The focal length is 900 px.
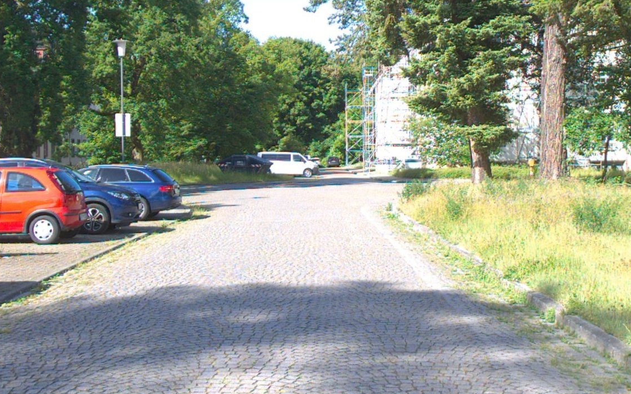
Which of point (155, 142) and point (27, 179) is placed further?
point (155, 142)

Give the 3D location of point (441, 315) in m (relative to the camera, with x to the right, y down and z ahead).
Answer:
(1.25, 1.11, 8.97)

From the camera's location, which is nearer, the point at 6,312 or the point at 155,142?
the point at 6,312

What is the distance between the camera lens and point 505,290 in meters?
11.2

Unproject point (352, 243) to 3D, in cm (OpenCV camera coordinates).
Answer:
(66, 80, 1625)

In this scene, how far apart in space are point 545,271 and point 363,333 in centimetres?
353

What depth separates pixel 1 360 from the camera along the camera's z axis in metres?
7.25

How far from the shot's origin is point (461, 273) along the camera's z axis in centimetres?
1290

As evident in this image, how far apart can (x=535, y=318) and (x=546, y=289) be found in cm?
109

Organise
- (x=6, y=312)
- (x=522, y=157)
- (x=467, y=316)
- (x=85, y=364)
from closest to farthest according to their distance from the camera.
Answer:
(x=85, y=364)
(x=467, y=316)
(x=6, y=312)
(x=522, y=157)

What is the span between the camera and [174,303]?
9812mm

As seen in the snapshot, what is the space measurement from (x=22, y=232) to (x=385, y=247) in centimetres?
709

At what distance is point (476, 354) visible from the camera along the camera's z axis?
709 centimetres

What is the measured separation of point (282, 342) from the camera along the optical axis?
24.6ft

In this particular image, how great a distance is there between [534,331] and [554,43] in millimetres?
24271

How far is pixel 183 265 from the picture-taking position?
13.0m

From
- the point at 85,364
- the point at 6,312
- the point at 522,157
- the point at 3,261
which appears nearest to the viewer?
the point at 85,364

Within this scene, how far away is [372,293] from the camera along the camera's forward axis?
10277 millimetres

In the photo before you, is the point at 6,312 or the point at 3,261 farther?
the point at 3,261

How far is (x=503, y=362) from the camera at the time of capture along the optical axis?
6.84 metres

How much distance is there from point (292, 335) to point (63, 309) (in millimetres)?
3037

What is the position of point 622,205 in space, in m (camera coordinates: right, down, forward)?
(6.42, 0.18, 18.79)

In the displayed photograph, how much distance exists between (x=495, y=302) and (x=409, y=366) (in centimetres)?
351
